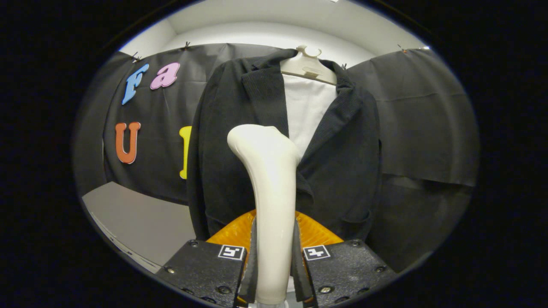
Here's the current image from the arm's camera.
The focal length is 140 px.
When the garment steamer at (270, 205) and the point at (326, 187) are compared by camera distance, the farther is the point at (326, 187).
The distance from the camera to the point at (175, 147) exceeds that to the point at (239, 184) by 36 centimeters.
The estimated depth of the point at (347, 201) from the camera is 22 centimeters.
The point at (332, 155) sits 22 centimeters from the camera.
